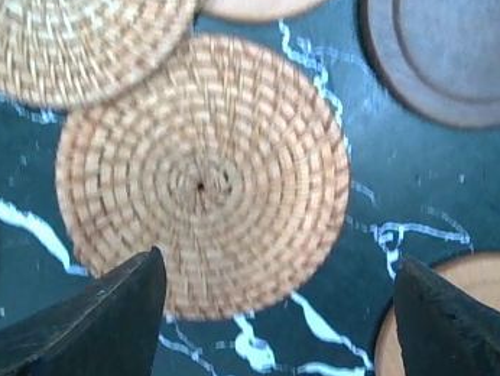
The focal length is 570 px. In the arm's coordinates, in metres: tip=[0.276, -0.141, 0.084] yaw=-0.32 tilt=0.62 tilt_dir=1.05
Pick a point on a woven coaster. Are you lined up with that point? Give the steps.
Woven coaster: pixel (214, 164)
Where the gripper would land, going straight down: (255, 203)
Error right in the picture ≈ -0.015 m
Error up in the picture ≈ 0.015 m
Picture right, in the arm's axes = (cos(yaw), sin(yaw)) = (cos(-0.32), sin(-0.32)) = (0.949, -0.315)
Picture up, in the arm's axes = (-sin(yaw), cos(yaw)) = (0.315, 0.949)
Move = error right * picture right + error up * picture up = -0.015 * (0.949, -0.315) + 0.015 * (0.315, 0.949) = (-0.010, 0.019) m
Goal = tip + move = (0.276, -0.141) + (-0.010, 0.019) = (0.266, -0.122) m
Distance to move = sqrt((-0.010)^2 + 0.019^2) = 0.021 m
Lined up (within 0.02 m)? 0.021 >= 0.02, so no
